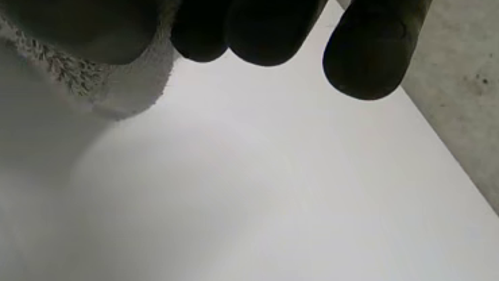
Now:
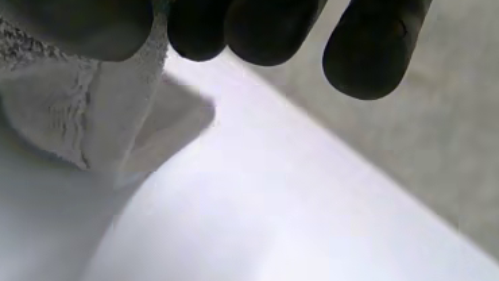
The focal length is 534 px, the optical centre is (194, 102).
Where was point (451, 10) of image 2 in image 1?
out of view
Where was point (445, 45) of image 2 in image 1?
out of view
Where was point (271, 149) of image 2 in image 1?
[466, 253]
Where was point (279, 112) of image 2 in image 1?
[475, 210]
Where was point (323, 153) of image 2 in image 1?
out of view
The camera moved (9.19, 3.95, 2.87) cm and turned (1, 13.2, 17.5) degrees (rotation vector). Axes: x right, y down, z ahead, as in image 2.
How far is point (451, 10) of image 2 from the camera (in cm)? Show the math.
Same point in image 1: out of view, so can't triangulate
Depth by eye ≈ 55.2 cm
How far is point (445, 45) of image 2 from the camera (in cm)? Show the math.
Same point in image 1: out of view, so can't triangulate
Depth by eye ≈ 56.2 cm
